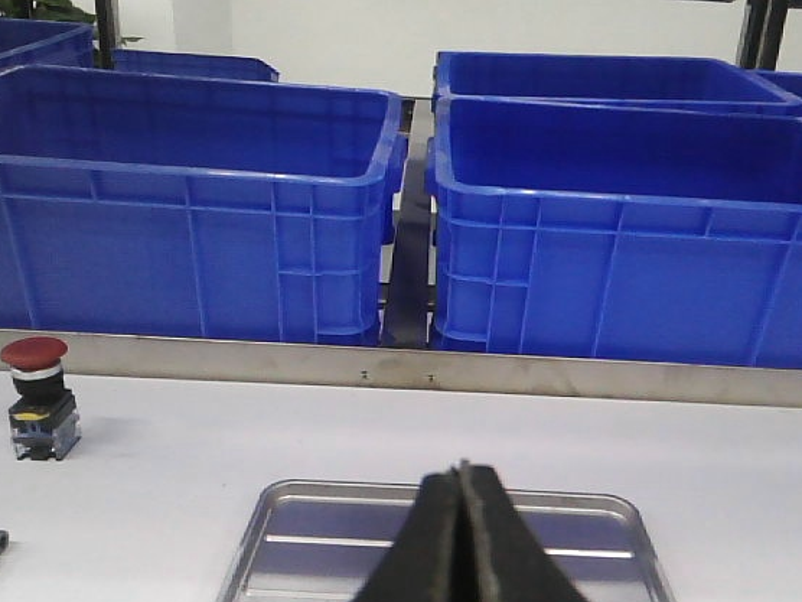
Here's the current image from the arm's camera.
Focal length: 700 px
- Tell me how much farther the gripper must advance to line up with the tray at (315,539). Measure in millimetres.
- Around 242mm forward.
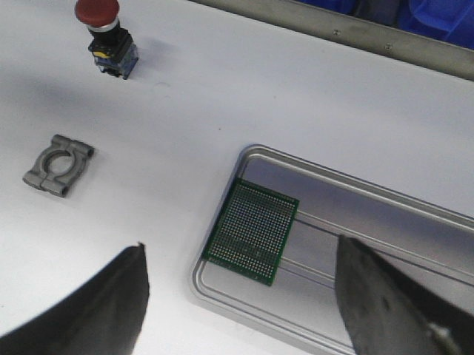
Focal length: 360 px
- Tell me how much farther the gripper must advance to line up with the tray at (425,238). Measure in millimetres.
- Around 163mm forward.
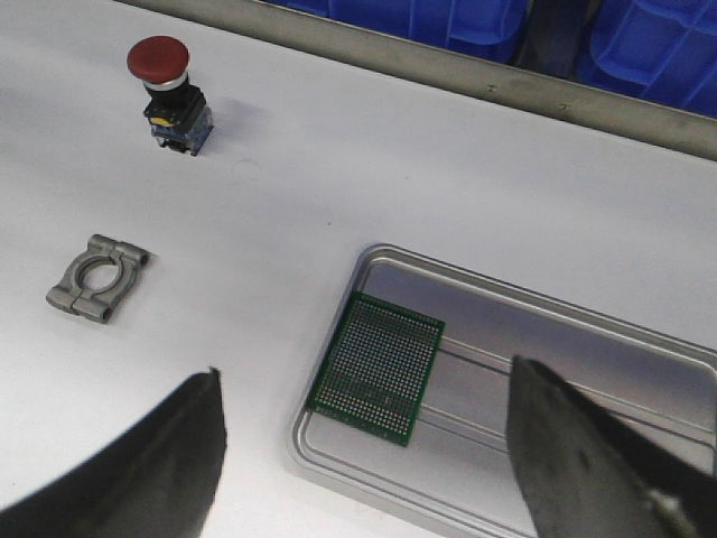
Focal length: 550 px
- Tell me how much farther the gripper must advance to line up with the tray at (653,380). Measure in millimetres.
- Around 172mm forward.
